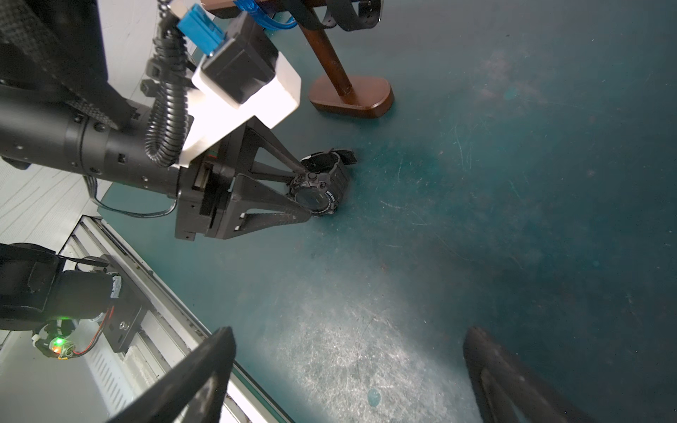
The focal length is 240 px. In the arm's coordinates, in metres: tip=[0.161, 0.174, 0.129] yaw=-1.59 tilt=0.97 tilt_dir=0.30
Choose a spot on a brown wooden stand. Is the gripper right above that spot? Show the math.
Brown wooden stand: at (342, 94)
Going straight down, the gripper lands at: (407, 332)
Error right in the image ≈ -0.054 m
Error up in the image ≈ 0.253 m
Image right, in the arm's axes = (cos(yaw), sin(yaw)) = (cos(-1.59), sin(-1.59)) = (-0.019, -1.000)
Image up, in the arm's axes = (-sin(yaw), cos(yaw)) = (1.000, -0.019)
Move = error right · image right + error up · image up = -0.054 · (-0.019, -1.000) + 0.253 · (1.000, -0.019) = (0.254, 0.049) m
New position = tip + move = (0.161, 0.174) + (0.254, 0.049) = (0.415, 0.223) m
Length of the move = √(0.254² + 0.049²) = 0.259 m
Lined up (within 0.02 m)? 0.259 ≥ 0.02, so no
